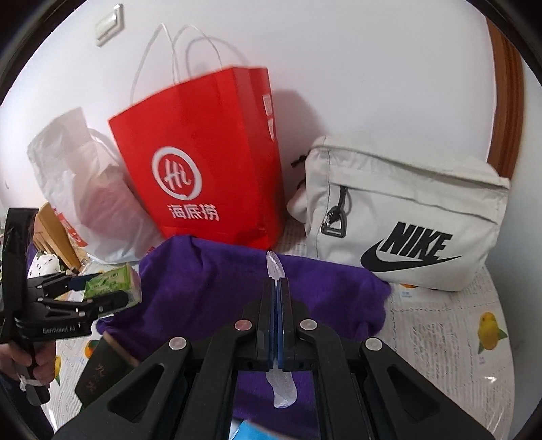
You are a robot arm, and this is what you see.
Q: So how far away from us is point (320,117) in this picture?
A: Around 30.0 centimeters.
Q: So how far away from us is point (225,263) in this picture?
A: Around 31.9 centimeters.
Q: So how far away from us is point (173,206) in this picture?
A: Around 30.0 centimeters.
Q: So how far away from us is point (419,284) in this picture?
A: Around 23.6 centimeters.
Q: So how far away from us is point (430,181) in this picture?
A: Around 19.5 centimeters.
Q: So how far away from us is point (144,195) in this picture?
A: Around 30.2 centimeters.
